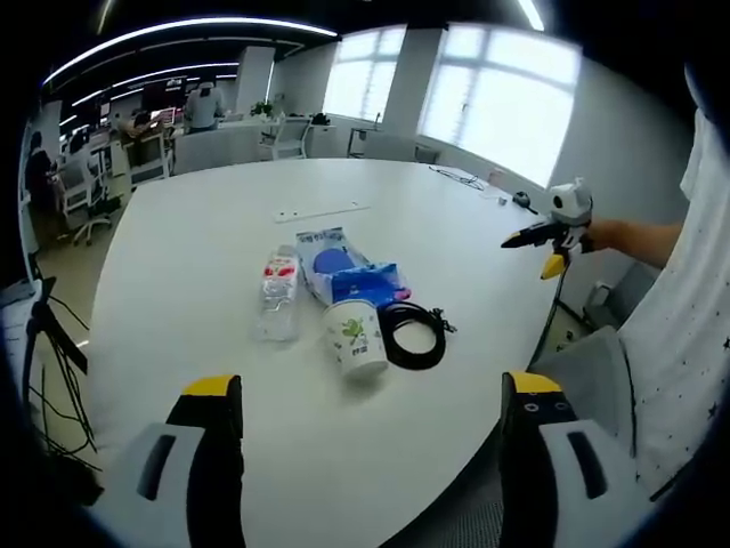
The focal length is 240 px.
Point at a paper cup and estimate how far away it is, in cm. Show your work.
Location: (354, 337)
Opposite edges: (328, 345), (380, 334)
Size in the image = sqrt((380 - 328)^2 + (345 - 334)^2) = 53 px
Actual size: about 6.2 cm
Depth = focal length * actual size / size in the image = 240 * 6.2 / 53 = 28.1 cm
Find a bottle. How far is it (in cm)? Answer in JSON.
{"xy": [277, 319], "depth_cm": 28.1}
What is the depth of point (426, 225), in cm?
68.9
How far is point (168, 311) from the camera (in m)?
0.263
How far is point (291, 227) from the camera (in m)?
0.517
